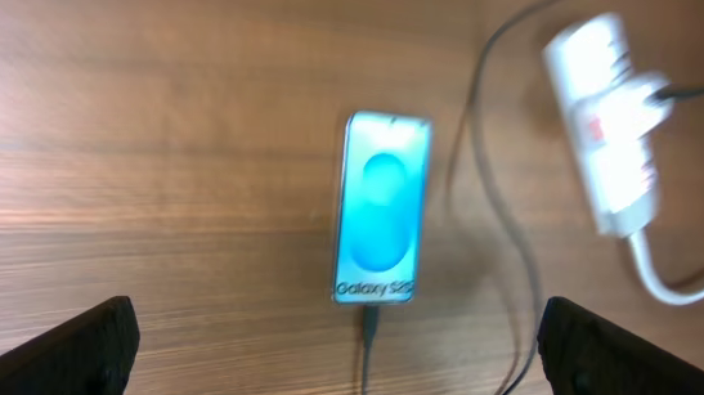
Question: Which would survive longer if the image were gradually cropped from the left: the white adapter or the phone?
Answer: The white adapter

Question: If the white adapter were pushed directly toward the centre of the photo, which way would it move in the image, left or right?
Answer: Left

